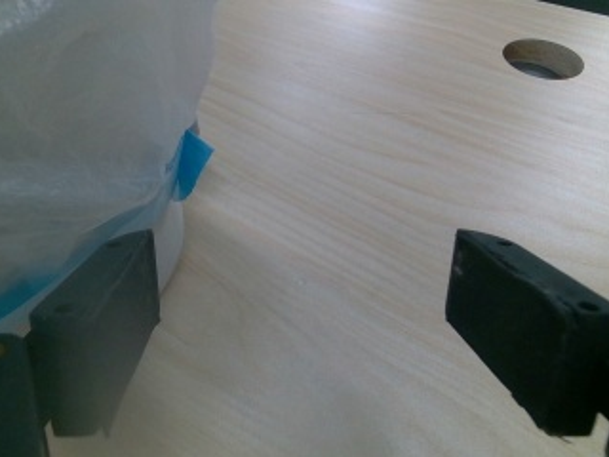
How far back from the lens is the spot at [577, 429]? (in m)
About 0.076 m.
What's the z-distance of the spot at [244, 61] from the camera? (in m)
0.277 m from the camera.
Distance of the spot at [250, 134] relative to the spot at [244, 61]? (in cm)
~7.4 cm
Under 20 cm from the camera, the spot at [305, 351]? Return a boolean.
true
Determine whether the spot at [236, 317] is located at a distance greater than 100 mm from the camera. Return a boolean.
true
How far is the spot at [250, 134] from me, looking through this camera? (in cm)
About 23.4 cm from the camera.
